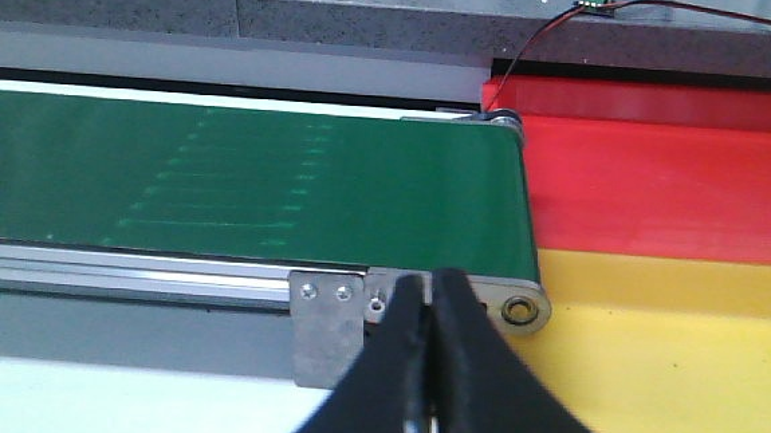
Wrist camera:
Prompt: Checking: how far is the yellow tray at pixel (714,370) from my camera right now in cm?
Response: Estimated at 33.5 cm.

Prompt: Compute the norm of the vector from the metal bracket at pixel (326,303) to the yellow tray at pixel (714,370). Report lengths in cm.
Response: They're about 19.8 cm apart.

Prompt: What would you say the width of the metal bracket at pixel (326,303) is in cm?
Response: That'd be about 3.1 cm.

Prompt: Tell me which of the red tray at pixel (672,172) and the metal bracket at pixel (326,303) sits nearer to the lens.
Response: It looks like the metal bracket is nearer.

